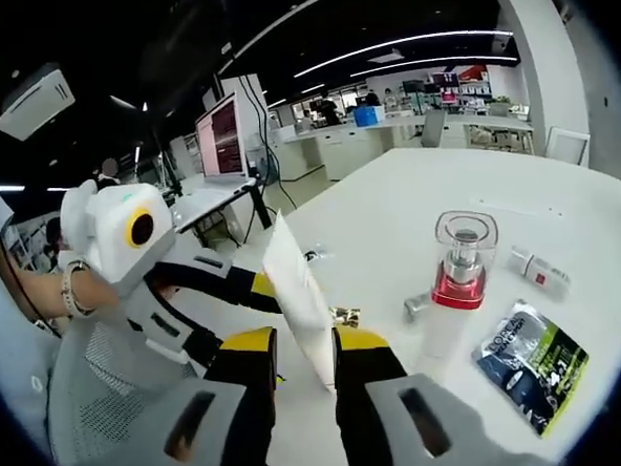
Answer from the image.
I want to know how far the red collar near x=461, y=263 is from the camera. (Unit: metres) 0.10 metres.
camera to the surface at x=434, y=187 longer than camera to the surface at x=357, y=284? Yes.
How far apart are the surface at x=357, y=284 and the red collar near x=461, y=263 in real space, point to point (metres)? 0.22 metres.
